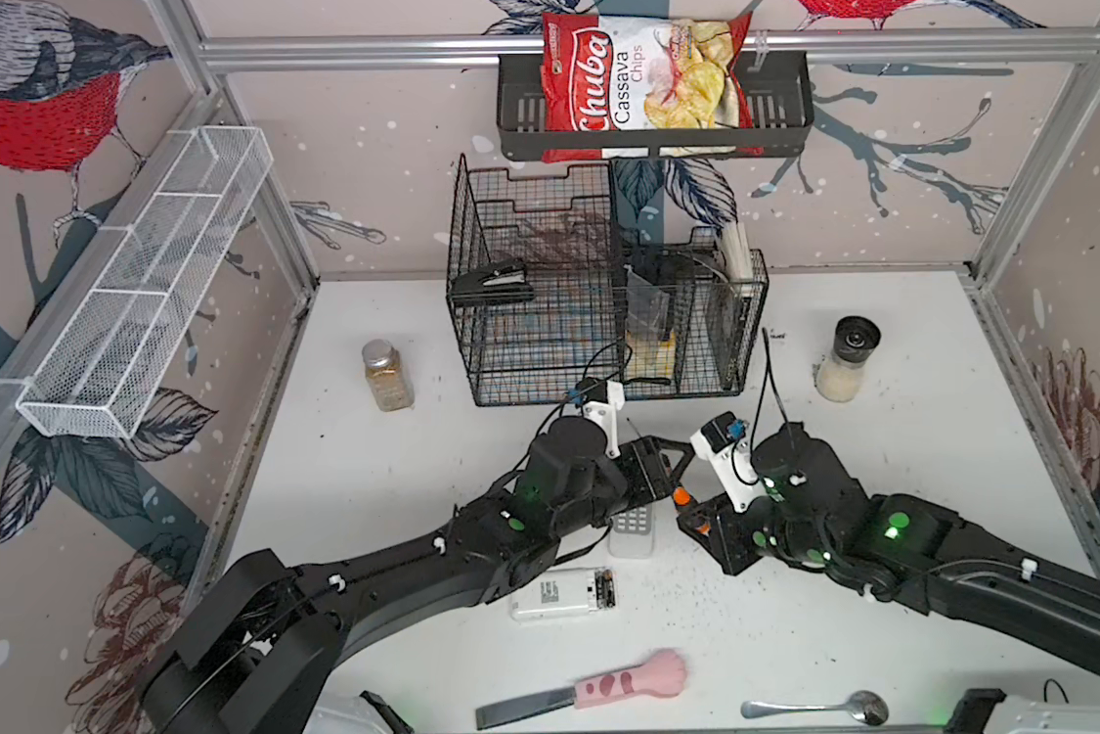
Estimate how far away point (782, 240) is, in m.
1.217
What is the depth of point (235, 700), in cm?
42.7
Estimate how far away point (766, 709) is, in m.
0.796
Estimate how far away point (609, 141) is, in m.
0.894
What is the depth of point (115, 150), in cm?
82.7
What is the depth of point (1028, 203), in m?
1.139
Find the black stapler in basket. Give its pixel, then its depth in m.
(508, 285), 0.909 m
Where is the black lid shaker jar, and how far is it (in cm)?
(839, 378), 102.9 cm
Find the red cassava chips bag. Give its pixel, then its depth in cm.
(600, 73), 87.9 cm
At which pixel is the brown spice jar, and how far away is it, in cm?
(390, 387), 101.8 cm
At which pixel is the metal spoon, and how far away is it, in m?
(867, 707), 0.807 m
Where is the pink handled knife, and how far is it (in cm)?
(658, 672), 80.4 cm
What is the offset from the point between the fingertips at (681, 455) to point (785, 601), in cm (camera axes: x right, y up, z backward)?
13.5, -19.0, -5.9
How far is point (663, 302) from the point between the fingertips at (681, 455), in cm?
25.0
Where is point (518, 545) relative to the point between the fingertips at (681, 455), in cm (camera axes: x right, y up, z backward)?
-16.2, -4.6, 19.5
